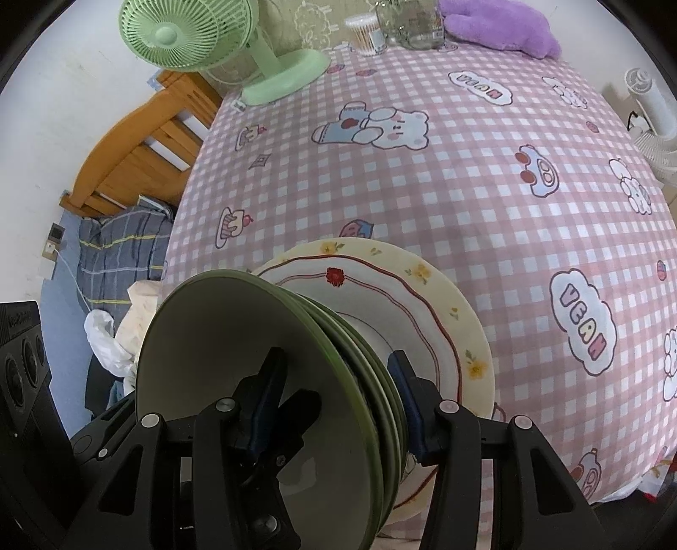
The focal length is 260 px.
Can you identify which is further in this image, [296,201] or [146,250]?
[146,250]

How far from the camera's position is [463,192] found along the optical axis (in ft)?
0.647

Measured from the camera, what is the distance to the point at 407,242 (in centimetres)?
20.3

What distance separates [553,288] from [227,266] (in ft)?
1.010

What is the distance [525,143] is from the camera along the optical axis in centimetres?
18.5

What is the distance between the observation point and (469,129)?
8.25 inches

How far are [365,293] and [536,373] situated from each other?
0.145 m

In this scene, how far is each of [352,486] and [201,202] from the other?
0.354 m

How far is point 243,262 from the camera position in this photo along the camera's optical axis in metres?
0.253

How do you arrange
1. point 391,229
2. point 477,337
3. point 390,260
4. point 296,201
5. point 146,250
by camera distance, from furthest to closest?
point 146,250
point 296,201
point 391,229
point 390,260
point 477,337

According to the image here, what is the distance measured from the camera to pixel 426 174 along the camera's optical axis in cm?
21.2

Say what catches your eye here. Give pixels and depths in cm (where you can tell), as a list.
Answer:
- pink checked tablecloth (465, 178): 19.9 cm
- cream plate (423, 305): 13.9 cm
- green fan (211, 38)

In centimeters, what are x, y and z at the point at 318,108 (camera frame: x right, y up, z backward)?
(-2.3, 24.1, -28.6)

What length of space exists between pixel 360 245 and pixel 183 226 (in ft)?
0.888

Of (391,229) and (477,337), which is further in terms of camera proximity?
(391,229)

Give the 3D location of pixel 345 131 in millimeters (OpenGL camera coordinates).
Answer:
(10, 180, -257)

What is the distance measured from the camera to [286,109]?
1.011 ft

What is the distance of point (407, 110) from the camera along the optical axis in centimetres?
23.9
